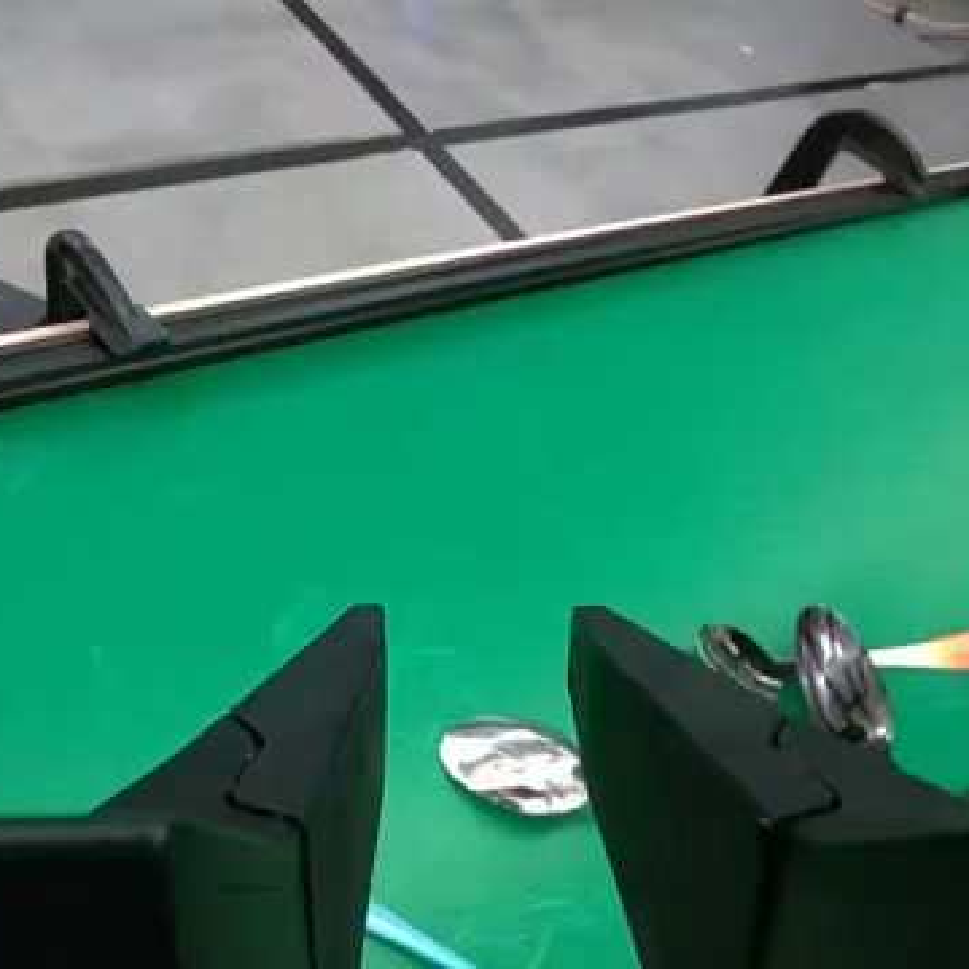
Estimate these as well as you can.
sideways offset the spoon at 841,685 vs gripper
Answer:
right 161 millimeters
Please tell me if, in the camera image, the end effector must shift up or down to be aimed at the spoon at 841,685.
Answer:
down
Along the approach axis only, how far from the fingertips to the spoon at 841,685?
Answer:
196 millimeters
